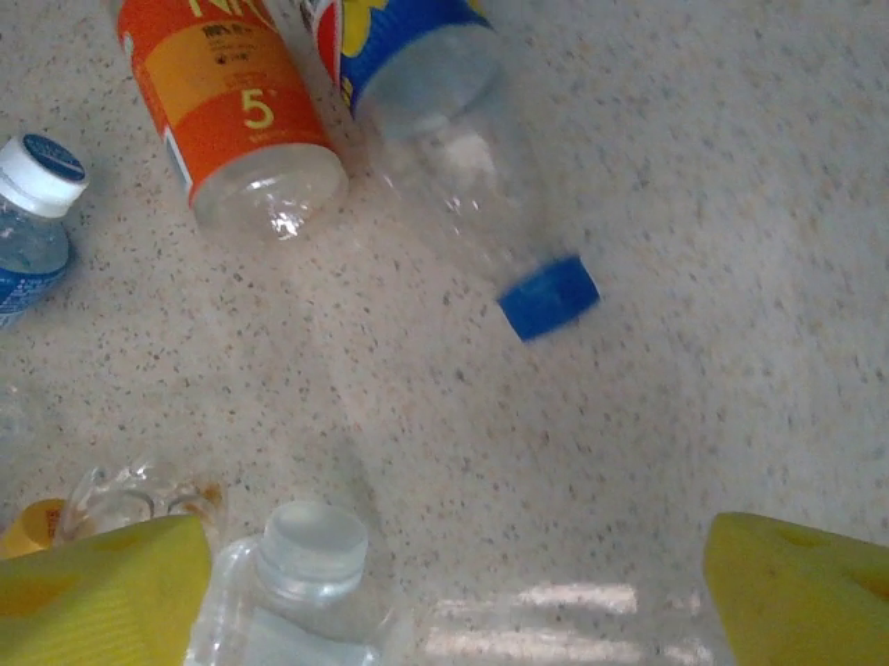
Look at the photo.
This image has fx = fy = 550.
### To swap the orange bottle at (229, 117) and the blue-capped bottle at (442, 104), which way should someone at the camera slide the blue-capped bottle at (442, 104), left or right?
left

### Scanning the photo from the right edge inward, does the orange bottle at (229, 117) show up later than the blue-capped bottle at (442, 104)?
yes

